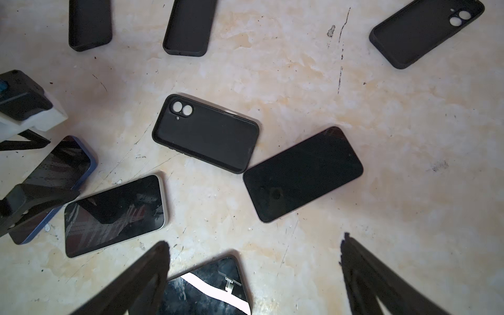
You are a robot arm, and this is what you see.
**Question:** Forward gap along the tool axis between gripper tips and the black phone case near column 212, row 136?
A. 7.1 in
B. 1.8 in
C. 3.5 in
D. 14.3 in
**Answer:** A.

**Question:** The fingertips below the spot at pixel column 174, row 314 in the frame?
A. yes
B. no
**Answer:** B.

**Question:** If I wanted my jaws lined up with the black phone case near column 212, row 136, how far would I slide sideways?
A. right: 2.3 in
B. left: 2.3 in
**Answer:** B.

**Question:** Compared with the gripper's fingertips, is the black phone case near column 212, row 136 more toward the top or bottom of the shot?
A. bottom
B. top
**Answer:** B.

